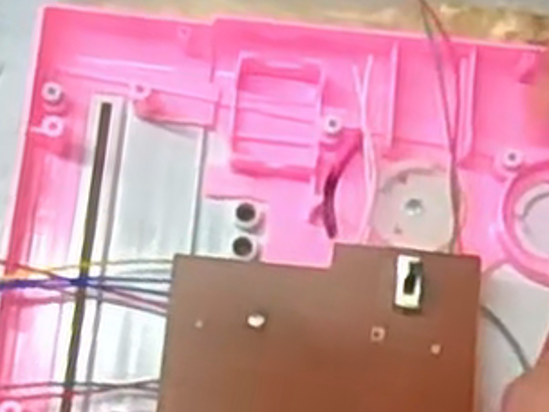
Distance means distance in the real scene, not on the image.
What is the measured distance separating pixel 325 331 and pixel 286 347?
10 mm

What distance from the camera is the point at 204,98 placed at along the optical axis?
311 millimetres

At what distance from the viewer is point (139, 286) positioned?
29.6 centimetres

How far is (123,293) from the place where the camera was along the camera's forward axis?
0.295 metres

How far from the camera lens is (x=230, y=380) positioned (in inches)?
11.51

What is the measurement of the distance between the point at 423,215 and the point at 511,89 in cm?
3.9

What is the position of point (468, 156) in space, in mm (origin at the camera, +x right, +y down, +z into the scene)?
(48, -12, 313)

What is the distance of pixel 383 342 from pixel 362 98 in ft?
0.205

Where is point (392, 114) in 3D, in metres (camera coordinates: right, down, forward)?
(0.030, -0.023, 0.315)

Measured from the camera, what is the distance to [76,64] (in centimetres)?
30.8

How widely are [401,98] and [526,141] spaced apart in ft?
0.108

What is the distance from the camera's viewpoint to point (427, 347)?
29.5 centimetres

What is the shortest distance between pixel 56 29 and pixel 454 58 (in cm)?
10.0

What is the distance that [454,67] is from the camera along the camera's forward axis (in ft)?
1.033

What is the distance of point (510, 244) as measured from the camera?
31.0 cm

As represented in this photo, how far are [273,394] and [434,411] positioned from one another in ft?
0.122

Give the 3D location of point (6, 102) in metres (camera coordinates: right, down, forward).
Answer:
(-0.078, -0.030, 0.356)

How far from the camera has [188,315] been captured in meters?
0.295
